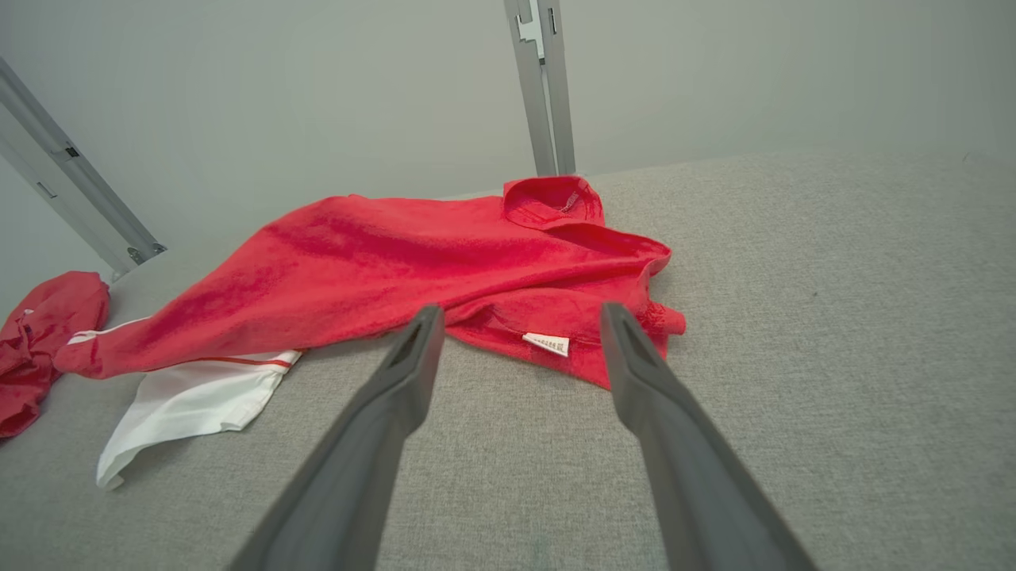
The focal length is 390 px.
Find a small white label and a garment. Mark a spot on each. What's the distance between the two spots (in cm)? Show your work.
Small white label: pixel (556, 343), depth: about 22.9 cm
Garment: pixel (513, 258), depth: about 29.6 cm
Difference in the image plane: about 5.9 cm
Depth difference = 29.6 - 22.9 = 6.7 cm
Total distance = sqrt(difference in the image plane^2 + depth difference^2) = sqrt(5.9^2 + 6.7^2) = 8.9 cm
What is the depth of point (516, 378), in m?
0.238
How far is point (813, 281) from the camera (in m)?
0.249
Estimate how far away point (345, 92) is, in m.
0.684
